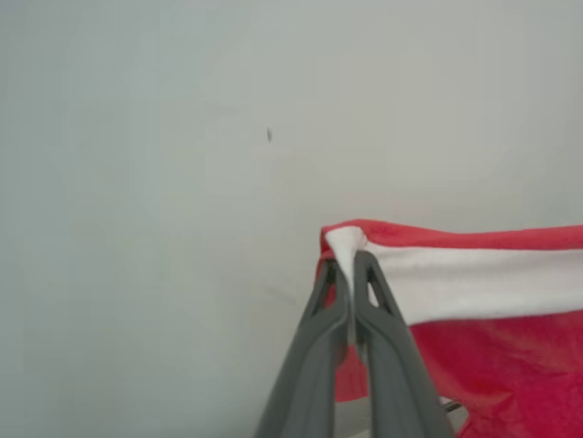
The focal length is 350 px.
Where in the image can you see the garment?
[562, 362]

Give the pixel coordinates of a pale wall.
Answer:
[101,142]

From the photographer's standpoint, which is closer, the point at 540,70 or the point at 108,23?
the point at 108,23

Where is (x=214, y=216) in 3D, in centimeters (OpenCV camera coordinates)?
(-6.2, -0.2, 30.1)

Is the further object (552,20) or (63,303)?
(552,20)

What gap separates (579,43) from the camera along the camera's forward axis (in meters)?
0.367

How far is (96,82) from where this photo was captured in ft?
0.748

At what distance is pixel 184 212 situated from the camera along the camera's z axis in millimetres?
282

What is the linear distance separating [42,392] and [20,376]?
0.110ft

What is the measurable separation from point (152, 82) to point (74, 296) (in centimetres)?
16.8

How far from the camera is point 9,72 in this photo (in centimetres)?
21.5

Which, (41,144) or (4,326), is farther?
(4,326)

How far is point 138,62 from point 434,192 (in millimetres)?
334

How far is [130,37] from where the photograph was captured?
0.223 meters

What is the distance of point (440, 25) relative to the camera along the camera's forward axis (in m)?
0.336

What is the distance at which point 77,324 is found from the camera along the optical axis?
294 mm

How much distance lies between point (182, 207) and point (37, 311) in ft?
0.427

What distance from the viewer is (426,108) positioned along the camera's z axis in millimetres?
373

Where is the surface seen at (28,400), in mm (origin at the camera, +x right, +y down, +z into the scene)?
(-228, 159, 320)
